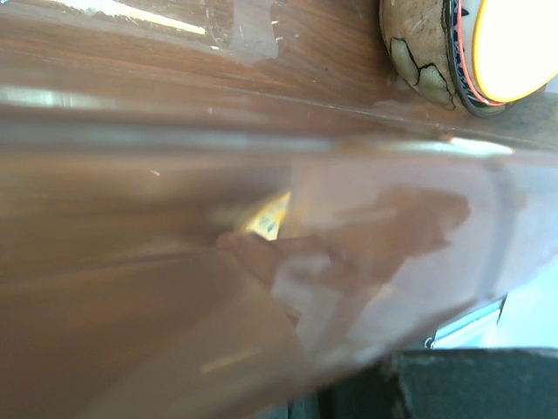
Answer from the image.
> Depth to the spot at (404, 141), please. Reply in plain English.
Measured from the camera, the spot at (404, 141) is 256 millimetres away.
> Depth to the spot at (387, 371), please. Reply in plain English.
Measured from the camera, the spot at (387, 371) is 33 millimetres away.
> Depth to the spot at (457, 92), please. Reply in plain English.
Measured from the camera, the spot at (457, 92) is 180 millimetres away.
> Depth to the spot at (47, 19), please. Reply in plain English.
Measured from the camera, the spot at (47, 19) is 124 millimetres away.
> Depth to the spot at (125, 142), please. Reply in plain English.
Measured from the camera, the spot at (125, 142) is 151 millimetres away.
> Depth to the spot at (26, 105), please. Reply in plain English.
Measured from the camera, the spot at (26, 105) is 127 millimetres away.
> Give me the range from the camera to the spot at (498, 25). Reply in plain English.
From where the picture was taken, the spot at (498, 25) is about 157 millimetres away.
